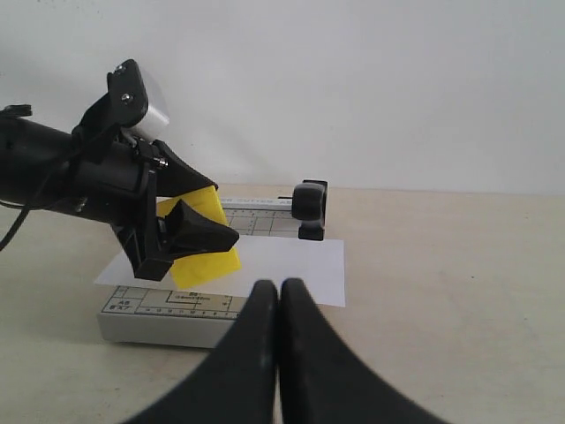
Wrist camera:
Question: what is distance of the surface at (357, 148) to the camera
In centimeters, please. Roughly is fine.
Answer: 66 centimeters.

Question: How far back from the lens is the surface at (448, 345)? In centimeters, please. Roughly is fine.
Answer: 40 centimeters.

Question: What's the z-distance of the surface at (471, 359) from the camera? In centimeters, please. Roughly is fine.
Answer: 38 centimeters.

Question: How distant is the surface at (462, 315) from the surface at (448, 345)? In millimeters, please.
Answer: 47 millimeters.

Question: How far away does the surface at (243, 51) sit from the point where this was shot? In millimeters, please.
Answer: 616 millimeters.

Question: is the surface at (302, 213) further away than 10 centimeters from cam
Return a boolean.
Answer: True

